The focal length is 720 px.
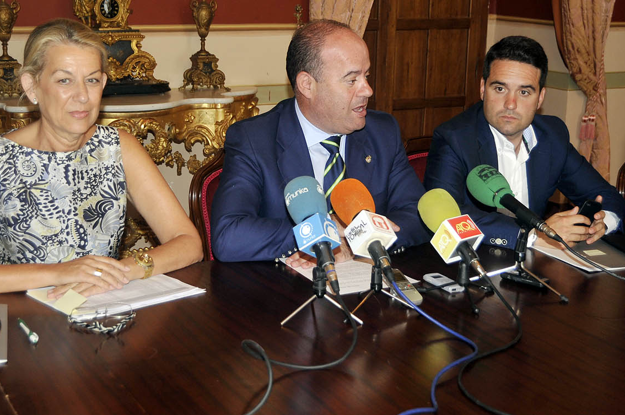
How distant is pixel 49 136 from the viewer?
2238mm

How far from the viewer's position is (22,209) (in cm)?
217

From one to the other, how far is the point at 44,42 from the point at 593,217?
1.80m

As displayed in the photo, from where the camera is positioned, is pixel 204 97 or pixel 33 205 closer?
pixel 33 205

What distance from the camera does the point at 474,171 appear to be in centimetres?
202

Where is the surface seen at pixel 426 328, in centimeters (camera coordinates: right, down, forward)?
(25, 27, 163)

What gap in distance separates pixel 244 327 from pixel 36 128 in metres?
1.10

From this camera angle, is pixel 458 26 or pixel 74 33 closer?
pixel 74 33

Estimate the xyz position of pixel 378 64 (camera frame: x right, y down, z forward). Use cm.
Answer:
(48, -104, 529)

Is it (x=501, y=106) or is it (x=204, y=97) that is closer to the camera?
(x=501, y=106)

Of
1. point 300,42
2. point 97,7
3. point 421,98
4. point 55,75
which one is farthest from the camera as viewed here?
point 421,98

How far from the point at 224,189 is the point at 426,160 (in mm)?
957

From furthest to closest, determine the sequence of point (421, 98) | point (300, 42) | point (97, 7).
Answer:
point (421, 98)
point (97, 7)
point (300, 42)

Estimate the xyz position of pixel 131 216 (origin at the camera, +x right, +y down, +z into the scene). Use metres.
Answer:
(-1.12, 0.06, 4.43)

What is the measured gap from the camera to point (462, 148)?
2.70m

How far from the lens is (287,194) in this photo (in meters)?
1.66

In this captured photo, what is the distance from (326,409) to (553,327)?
0.64m

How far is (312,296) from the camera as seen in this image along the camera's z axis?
177 centimetres

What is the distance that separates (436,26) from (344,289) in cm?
402

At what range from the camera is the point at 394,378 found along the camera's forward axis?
139 cm

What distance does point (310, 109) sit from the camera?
2.52 meters

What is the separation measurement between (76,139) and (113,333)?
91cm

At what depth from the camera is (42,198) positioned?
2202 millimetres
